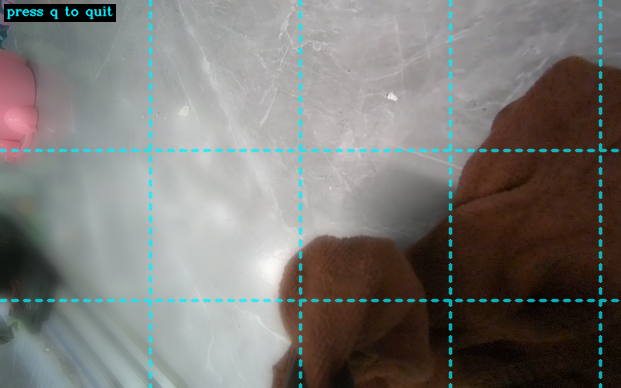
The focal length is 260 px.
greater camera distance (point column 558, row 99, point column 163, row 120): point column 163, row 120
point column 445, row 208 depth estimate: 13.2 centimeters
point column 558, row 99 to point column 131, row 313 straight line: 33.1 centimeters
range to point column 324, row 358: 7.1 centimeters
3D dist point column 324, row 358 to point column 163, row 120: 24.1 centimeters
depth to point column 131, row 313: 23.5 centimeters
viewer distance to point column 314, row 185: 16.5 centimeters
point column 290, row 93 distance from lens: 17.9 centimeters
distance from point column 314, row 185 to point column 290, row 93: 6.3 centimeters
